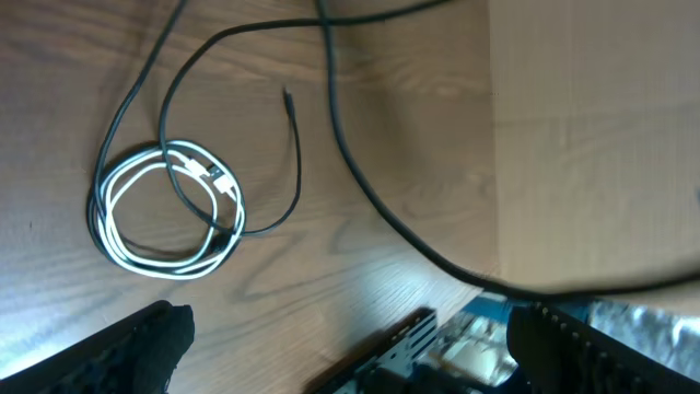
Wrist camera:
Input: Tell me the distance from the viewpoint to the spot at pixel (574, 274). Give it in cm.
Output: 80.1 centimetres
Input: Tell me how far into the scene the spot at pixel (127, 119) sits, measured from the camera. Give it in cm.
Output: 29.1 centimetres
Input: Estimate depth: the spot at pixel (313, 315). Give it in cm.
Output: 45.2 centimetres
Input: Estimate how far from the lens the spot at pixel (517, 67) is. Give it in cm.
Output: 80.4 centimetres
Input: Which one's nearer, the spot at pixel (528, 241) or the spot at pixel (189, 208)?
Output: the spot at pixel (189, 208)
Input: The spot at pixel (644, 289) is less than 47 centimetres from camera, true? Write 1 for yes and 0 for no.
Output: 0
